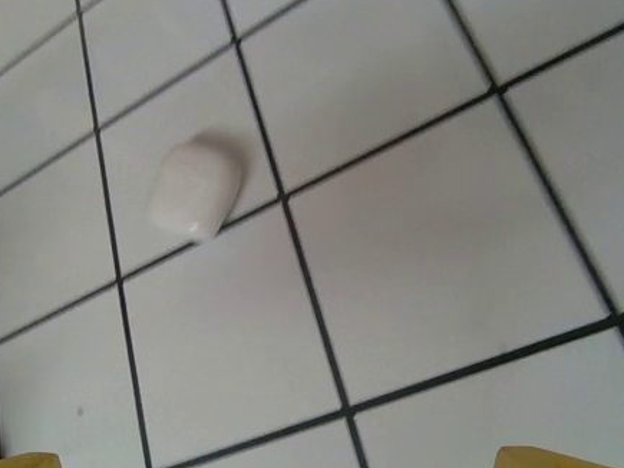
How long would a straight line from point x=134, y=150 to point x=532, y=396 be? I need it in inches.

Around 9.3in, point to point.

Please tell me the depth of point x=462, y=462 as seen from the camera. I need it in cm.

Close to 19.9cm.

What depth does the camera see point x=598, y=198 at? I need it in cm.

It's about 21.0cm away.

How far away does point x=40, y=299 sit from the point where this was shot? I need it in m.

It's 0.310m away.

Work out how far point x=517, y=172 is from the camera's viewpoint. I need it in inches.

It's roughly 8.8in from the lens.

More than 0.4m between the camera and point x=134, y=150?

no

